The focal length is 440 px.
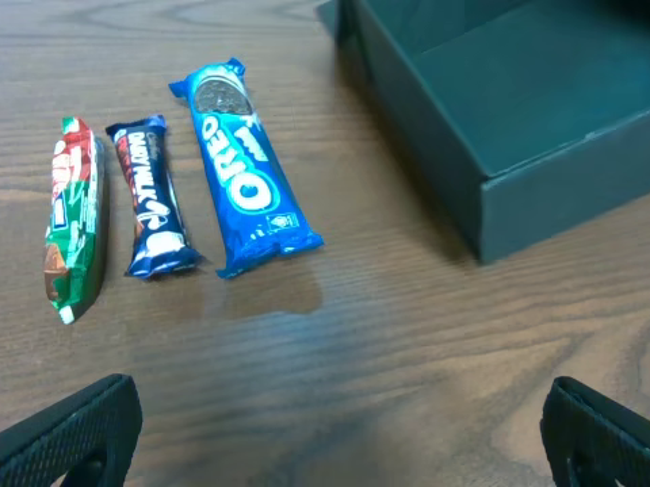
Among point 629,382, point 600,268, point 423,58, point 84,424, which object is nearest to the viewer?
point 84,424

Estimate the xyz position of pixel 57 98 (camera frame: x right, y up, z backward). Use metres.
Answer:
(-0.208, 0.113, -0.346)

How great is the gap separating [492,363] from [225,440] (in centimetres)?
14.2

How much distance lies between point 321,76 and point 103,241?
0.246 metres

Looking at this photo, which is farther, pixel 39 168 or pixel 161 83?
pixel 161 83

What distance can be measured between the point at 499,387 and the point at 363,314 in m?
0.080

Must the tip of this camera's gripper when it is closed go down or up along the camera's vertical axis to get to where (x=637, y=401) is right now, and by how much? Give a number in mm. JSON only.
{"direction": "down", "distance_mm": 50}

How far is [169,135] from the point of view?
0.328 m

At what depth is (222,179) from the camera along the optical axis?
257 mm

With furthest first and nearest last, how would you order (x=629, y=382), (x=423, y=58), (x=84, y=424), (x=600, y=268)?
(x=423, y=58)
(x=600, y=268)
(x=629, y=382)
(x=84, y=424)

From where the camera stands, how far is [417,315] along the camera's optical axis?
249 mm

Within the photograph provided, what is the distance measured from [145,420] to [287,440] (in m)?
0.065

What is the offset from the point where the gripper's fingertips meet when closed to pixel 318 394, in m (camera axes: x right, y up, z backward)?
(-0.005, -0.040, -0.121)

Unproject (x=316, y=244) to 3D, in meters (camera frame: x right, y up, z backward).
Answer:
(-0.005, 0.000, -0.245)

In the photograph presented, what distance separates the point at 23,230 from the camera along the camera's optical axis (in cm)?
26.2

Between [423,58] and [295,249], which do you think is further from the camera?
[423,58]

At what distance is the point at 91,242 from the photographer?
233 mm

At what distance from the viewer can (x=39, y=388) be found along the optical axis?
206mm

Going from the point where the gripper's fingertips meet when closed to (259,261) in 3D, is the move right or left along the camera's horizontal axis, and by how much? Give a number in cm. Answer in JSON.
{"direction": "left", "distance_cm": 3.8}

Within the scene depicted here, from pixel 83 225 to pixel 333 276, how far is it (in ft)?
0.454

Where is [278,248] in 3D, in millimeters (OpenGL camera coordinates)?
(-25, -3, -240)

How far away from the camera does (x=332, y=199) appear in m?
0.302

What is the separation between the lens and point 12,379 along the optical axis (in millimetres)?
208

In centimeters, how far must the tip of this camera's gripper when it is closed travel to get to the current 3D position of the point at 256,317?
15.0

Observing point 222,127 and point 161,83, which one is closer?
point 222,127

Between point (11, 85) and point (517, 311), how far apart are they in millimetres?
408

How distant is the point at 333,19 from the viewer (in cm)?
47.7
